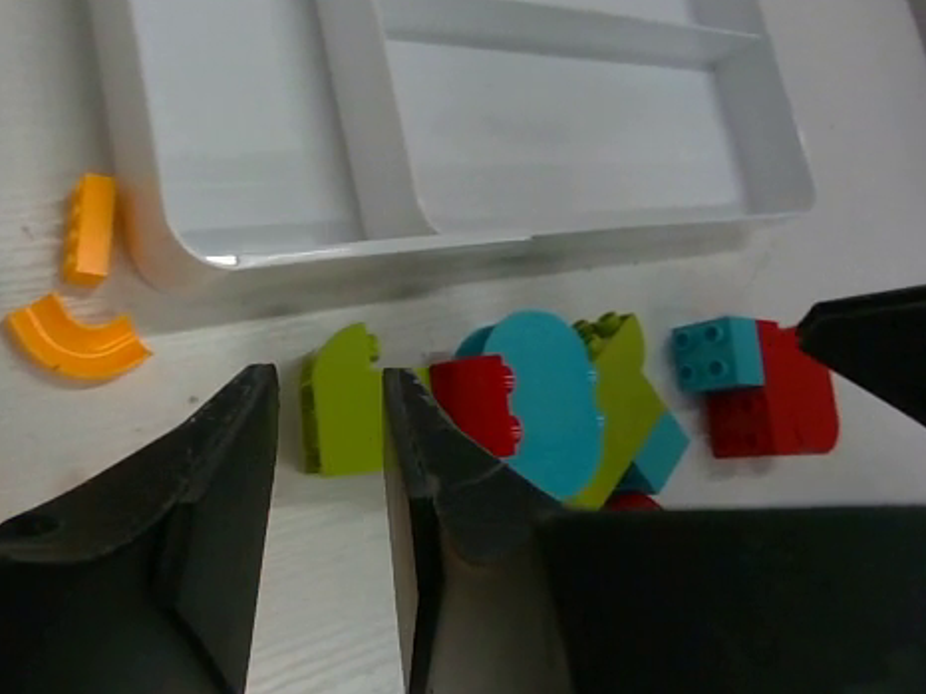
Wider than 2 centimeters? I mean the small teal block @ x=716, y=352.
yes
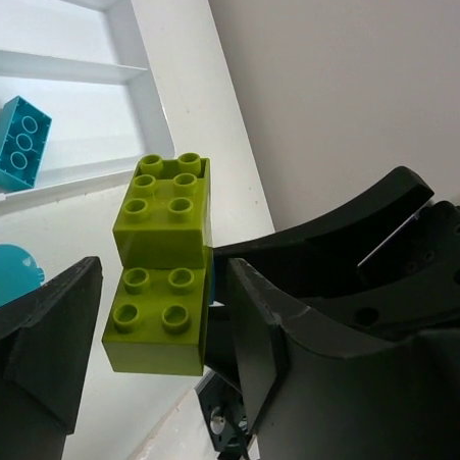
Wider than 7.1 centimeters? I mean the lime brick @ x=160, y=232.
no
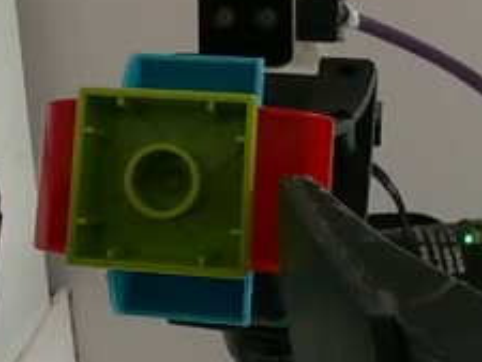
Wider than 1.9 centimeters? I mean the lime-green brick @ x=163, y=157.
yes
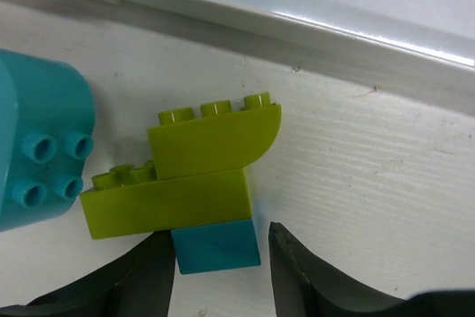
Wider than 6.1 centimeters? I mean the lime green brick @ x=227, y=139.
no
